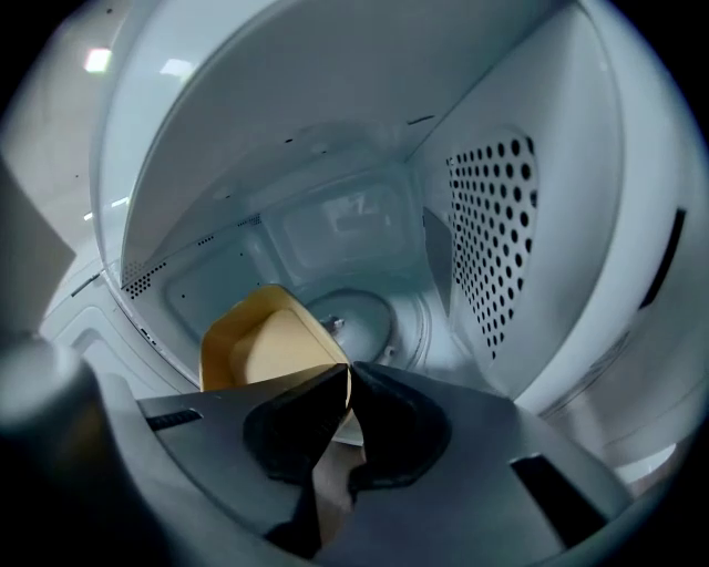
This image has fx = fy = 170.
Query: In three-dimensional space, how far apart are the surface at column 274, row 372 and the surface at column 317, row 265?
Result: 22.1 cm
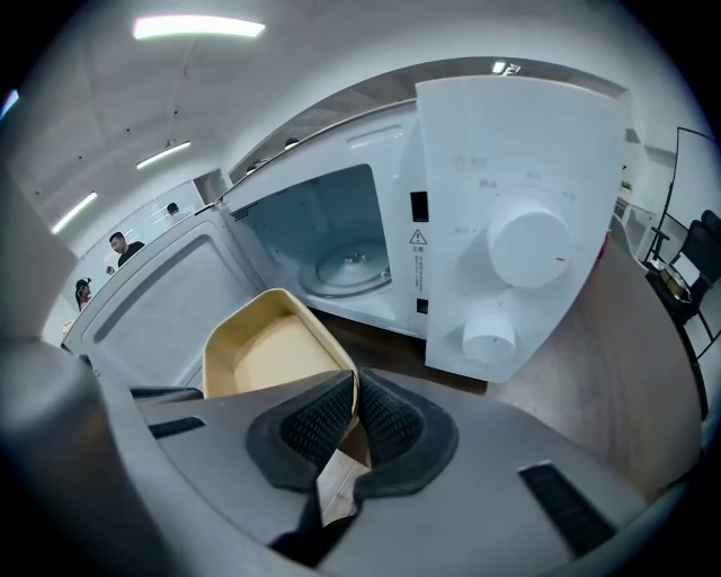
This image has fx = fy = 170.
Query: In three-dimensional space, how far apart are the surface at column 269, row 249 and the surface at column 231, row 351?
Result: 23.6 cm
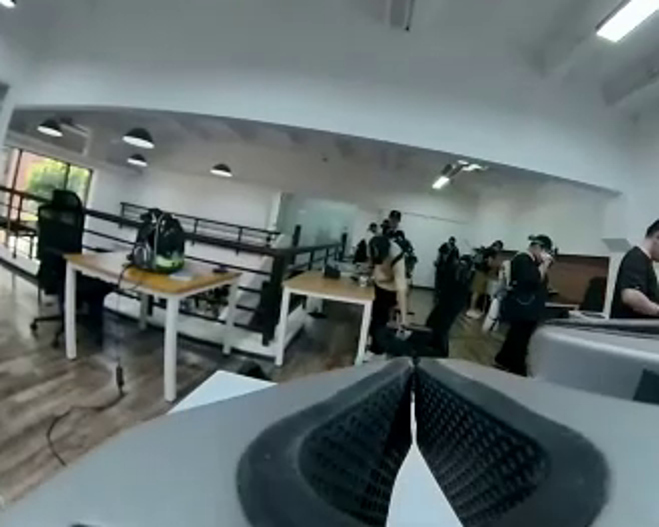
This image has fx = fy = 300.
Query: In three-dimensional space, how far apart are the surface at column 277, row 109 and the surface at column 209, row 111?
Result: 68.7 cm
